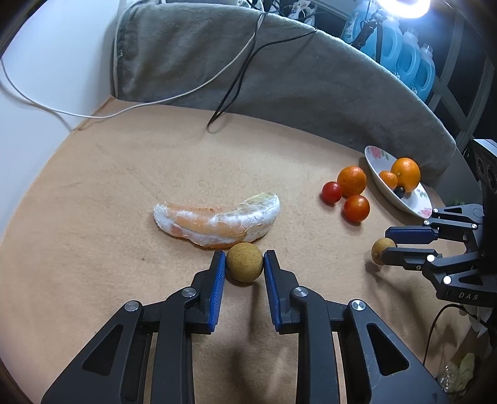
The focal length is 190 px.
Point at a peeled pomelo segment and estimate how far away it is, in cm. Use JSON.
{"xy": [211, 227], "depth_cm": 12.8}
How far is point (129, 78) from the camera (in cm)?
22.8
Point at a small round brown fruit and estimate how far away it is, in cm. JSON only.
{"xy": [384, 243], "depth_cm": 14.4}
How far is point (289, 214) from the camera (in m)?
0.179
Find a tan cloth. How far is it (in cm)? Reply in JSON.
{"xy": [83, 247], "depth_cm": 10.5}
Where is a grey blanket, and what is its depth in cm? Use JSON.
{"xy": [314, 84], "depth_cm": 25.1}
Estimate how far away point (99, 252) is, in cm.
10.8
